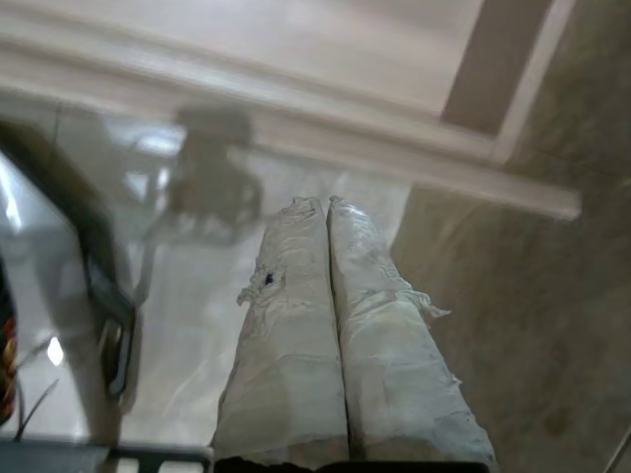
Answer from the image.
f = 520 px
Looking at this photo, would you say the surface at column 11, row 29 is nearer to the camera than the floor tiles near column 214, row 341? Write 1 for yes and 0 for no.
1
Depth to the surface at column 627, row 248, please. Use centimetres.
44.7 centimetres
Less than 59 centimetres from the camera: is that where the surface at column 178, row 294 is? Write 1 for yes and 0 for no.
0
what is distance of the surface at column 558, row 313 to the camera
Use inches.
19.9 inches
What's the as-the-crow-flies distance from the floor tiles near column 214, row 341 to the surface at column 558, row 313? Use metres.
0.618 metres
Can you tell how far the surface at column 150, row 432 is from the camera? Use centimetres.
99.1 centimetres
